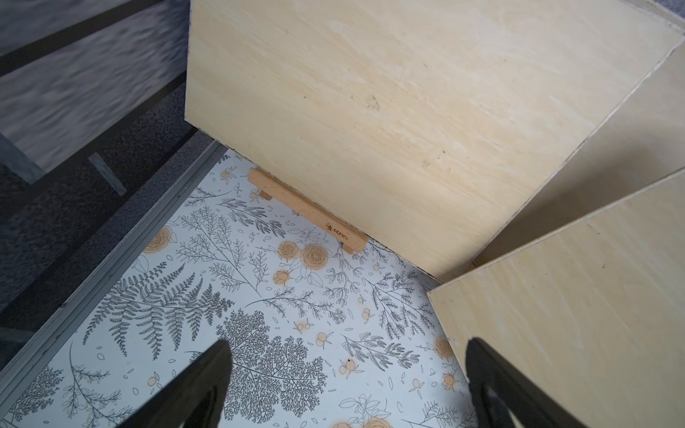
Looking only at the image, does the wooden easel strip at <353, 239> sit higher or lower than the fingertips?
The wooden easel strip at <353, 239> is higher in the image.
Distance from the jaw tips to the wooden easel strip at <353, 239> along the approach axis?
Around 8.5 inches to go.
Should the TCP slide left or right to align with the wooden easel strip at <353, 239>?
The wooden easel strip at <353, 239>? right.
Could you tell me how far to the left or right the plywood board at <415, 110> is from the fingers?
Estimate: 2.9 inches to the right.
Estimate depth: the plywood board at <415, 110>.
Around 10.2 inches.
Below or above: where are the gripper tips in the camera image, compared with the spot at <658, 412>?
In the camera image, the gripper tips are above the spot at <658, 412>.
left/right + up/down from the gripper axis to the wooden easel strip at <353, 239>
The in-plane displacement from the gripper axis to the wooden easel strip at <353, 239> amounts to 0.4 inches to the right and 3.6 inches down.
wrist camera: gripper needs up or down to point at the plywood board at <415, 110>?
Shift up, then it points at the plywood board at <415, 110>.
